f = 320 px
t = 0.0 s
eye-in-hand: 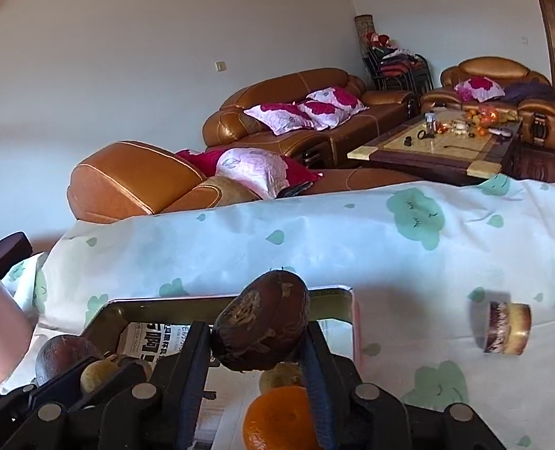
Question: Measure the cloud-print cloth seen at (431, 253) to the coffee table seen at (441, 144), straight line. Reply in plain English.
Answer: My estimate is 1.54 meters.

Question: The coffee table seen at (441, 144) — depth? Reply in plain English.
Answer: The depth is 1.48 meters.

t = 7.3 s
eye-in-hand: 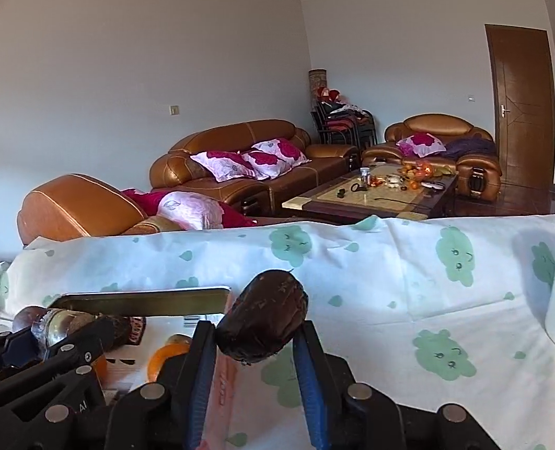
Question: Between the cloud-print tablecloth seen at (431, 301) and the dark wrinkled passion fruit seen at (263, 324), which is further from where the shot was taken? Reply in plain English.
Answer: The cloud-print tablecloth is more distant.

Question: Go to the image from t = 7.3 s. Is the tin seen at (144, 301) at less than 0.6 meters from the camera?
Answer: Yes

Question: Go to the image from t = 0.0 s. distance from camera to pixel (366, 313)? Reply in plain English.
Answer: The camera is 0.22 meters from pixel (366, 313).

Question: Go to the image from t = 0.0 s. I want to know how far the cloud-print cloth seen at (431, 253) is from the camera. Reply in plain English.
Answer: Estimated at 0.21 meters.

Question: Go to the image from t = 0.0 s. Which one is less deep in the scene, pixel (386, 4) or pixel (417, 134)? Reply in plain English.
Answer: It looks like pixel (417, 134) is nearer.

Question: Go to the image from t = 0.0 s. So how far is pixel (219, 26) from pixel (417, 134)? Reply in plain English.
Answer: Roughly 2.04 meters in a straight line.

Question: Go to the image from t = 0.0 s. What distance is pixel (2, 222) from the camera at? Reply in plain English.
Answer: Around 1.62 meters.

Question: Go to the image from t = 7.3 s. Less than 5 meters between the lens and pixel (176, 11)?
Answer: Yes

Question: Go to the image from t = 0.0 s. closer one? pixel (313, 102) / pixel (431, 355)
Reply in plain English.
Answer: The closer one is pixel (431, 355).

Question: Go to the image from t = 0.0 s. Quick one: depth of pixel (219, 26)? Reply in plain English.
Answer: The depth is 2.51 meters.

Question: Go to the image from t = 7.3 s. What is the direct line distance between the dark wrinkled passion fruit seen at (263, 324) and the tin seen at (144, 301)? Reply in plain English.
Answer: They're about 0.23 meters apart.

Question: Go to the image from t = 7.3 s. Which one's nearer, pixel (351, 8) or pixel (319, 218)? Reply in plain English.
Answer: Looks like pixel (319, 218).

